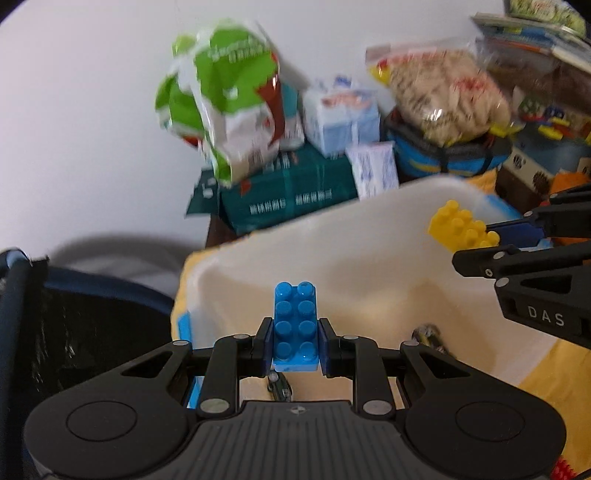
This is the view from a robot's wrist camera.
the spot at 361,263 depth from viewpoint (centimetres)	26
the snack bag at 447,96 depth (centimetres)	35
true distance the open white bin at 332,259 to the snack bag at 447,96 (centimetres)	37
the spot at 361,263 → the dark green box at 288,192 length (centimetres)	21
true distance the green-and-white bag at 225,100 to the yellow brick at 462,229 (centimetres)	35
the green-and-white bag at 225,100 camera distance (centimetres)	34
depth at the open white bin at 332,259 (centimetres)	24
the yellow brick at 462,229-to-dark green box at 288,192 depth gap (centimetres)	26
